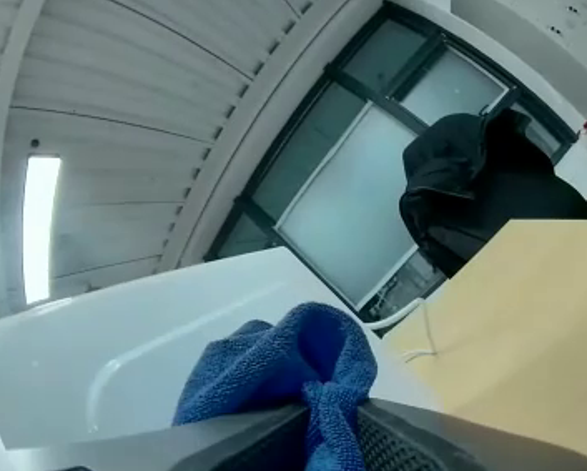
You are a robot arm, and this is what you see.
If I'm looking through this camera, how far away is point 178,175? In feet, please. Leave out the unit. 8.5
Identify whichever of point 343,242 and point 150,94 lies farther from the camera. point 343,242
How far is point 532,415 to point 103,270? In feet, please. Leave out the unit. 11.0
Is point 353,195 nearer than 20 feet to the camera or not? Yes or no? yes
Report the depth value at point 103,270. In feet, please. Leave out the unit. 8.3
